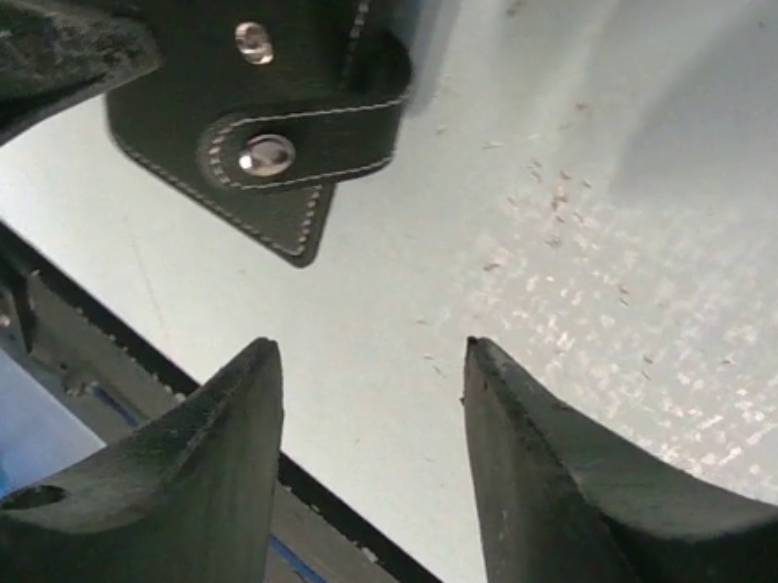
Input: Where does the little strap at pixel <311, 153> sit, left or right, with respect to the gripper?
Output: left
Input: if the hand moves 5.2 cm straight ahead, does it still fall short of the little strap at pixel <311, 153>
(Y/N)
Output: N
